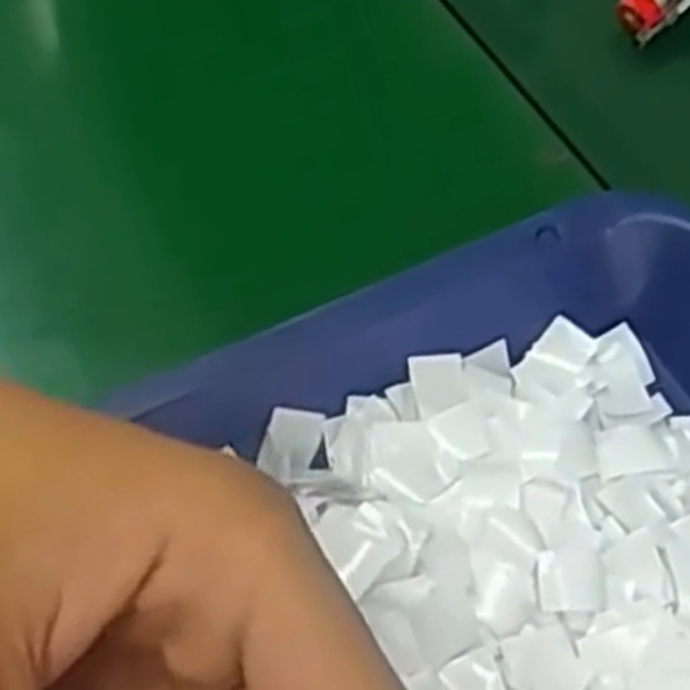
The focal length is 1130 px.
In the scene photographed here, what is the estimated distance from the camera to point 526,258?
1.025 ft

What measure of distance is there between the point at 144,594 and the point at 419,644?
0.125 meters

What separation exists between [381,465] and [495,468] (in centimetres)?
3.0

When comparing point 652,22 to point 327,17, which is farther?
point 327,17

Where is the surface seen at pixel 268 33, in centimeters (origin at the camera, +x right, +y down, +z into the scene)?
(-5.4, -22.0, 79.2)

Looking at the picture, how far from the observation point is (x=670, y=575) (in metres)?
0.282

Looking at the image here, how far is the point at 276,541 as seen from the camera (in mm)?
160

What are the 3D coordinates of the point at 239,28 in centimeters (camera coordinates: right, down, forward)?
(-7.4, -22.1, 78.4)

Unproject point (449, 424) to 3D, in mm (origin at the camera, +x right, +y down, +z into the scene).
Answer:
(28, 21, 298)

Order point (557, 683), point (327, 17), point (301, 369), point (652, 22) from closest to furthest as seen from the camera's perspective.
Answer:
point (557, 683), point (301, 369), point (652, 22), point (327, 17)

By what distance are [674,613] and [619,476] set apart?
0.128ft

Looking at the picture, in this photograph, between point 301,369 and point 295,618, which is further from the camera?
point 301,369

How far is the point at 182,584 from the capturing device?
15.9cm

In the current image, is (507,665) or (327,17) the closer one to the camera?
(507,665)

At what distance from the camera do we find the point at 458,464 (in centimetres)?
29.5

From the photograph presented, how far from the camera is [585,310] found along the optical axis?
0.326 metres

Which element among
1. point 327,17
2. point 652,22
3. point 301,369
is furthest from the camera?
point 327,17

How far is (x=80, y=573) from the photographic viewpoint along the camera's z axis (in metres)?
0.159

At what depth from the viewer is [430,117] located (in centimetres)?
83.6

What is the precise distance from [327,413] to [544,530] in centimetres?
6.5

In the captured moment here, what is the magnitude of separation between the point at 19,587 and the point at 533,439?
0.172m

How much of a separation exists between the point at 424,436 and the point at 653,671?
8.1 centimetres

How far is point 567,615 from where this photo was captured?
275mm
